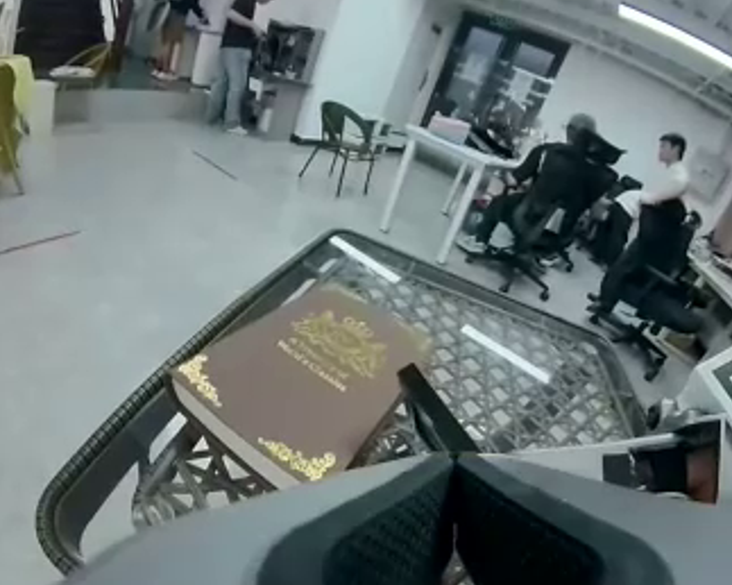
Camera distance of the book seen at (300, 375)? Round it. 0.3 metres.
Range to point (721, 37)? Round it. 1.6 metres.
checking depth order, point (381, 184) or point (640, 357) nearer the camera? Point (640, 357).
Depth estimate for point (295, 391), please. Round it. 0.3 metres.
